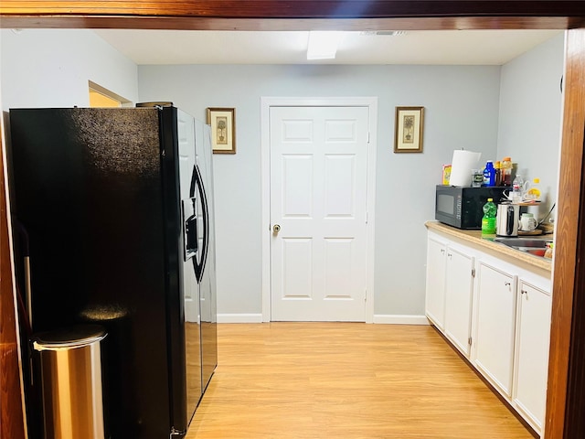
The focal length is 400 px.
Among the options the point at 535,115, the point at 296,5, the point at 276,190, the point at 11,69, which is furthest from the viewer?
the point at 276,190

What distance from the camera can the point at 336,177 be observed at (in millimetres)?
3703

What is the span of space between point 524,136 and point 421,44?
112 centimetres

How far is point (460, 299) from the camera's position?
9.72 ft

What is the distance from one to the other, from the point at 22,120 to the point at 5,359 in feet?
3.45

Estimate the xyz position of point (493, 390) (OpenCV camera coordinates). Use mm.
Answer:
(1291, 1097, 2592)

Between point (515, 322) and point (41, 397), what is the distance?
2.39m

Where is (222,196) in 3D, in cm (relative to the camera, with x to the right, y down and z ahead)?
(-64, -21, 371)

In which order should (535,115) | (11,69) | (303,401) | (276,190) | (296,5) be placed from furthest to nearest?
(276,190), (535,115), (303,401), (11,69), (296,5)

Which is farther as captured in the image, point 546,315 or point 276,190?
point 276,190

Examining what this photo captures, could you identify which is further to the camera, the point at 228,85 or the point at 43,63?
the point at 228,85

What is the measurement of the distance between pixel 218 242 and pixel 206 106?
1239 millimetres

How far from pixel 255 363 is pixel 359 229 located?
5.02 ft

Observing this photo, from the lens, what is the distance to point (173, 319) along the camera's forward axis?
1989 millimetres

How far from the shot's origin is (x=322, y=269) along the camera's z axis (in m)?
3.79

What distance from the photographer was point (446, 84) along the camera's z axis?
142 inches

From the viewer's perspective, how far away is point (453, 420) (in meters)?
2.30

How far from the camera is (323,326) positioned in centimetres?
372

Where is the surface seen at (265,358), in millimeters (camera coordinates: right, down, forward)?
(-205, 1058, 3057)

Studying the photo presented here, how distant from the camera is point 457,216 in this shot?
3.19 metres

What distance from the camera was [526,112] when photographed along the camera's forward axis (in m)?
3.21

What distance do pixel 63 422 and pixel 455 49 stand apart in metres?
3.47

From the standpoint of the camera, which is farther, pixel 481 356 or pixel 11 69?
pixel 481 356
